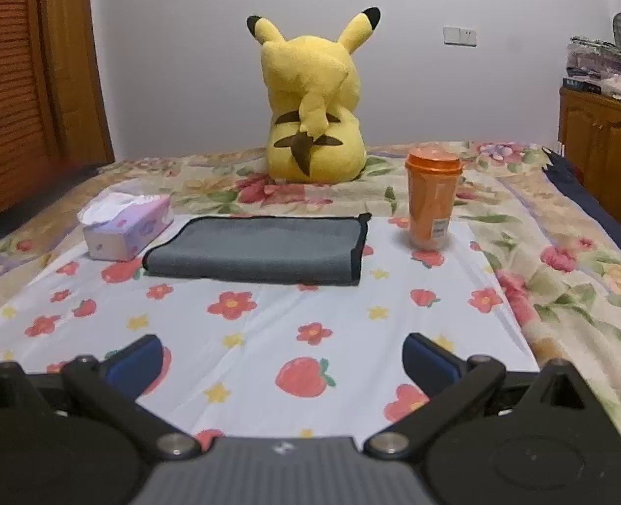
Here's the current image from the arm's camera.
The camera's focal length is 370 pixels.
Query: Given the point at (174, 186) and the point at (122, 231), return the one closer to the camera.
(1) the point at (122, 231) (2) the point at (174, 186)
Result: (1)
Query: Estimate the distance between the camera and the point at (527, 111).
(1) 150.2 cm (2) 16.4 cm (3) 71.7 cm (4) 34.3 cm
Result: (1)
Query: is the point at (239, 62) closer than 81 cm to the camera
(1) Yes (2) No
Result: (2)
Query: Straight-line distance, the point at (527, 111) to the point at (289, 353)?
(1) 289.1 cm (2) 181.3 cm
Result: (2)
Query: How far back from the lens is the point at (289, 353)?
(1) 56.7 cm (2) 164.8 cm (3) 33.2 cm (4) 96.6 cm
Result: (3)
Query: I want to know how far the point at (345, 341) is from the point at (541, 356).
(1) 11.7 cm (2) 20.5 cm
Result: (2)
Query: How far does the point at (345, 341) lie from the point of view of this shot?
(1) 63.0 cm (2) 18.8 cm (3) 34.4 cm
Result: (3)
